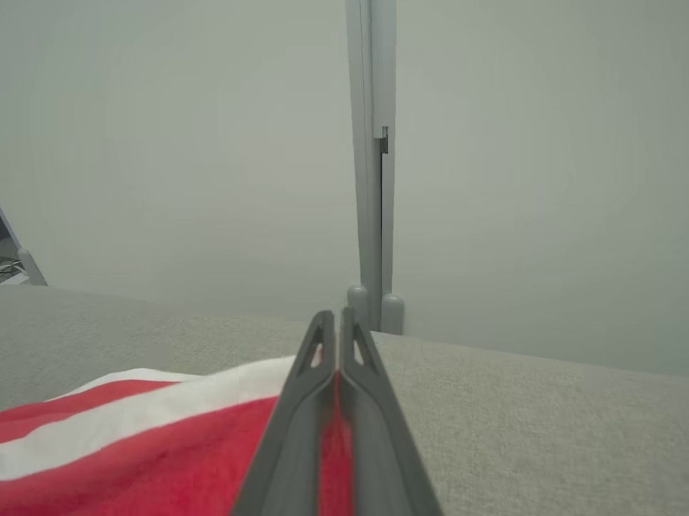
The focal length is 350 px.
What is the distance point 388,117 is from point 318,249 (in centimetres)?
24.6

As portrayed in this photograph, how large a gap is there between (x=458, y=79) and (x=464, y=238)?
204 millimetres

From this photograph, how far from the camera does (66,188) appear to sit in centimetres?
76.6

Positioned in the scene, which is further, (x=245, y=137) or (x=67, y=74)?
(x=67, y=74)

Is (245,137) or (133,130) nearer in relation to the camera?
(245,137)

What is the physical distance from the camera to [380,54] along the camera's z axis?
46.4 cm

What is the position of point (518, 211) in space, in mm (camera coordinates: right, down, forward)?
(229, -62, 479)

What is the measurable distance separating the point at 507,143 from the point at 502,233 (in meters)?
0.12

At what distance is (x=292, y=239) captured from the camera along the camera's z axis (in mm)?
636

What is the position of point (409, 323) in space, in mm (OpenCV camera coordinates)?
(113, 116, 618)

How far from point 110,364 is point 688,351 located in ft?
2.27

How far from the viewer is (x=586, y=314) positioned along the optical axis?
501 mm

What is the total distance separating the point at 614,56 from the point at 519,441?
1.329 feet

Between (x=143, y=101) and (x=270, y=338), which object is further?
(x=143, y=101)

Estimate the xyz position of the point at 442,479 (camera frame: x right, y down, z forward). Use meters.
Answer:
(0.053, 0.120, 0.184)

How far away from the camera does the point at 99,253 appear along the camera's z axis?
2.719 ft

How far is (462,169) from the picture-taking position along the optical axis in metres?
0.48

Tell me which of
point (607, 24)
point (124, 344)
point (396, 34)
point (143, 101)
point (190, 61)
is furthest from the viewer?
point (143, 101)

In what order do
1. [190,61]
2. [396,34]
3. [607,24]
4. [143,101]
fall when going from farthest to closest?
[143,101]
[190,61]
[396,34]
[607,24]

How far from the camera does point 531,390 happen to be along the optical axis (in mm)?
247

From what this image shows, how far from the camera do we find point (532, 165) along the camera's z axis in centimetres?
45.2

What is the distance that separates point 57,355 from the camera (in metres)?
0.30

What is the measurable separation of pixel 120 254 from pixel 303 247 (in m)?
0.48
